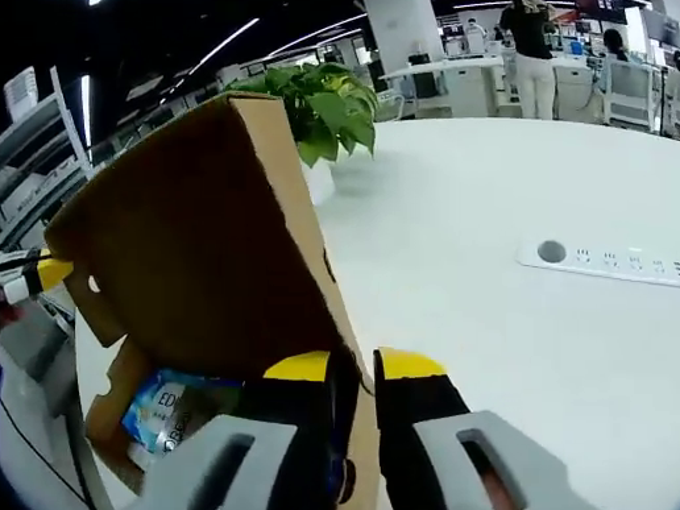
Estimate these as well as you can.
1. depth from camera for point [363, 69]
I'd say 4.631 meters.
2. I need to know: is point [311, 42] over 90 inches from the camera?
Yes.
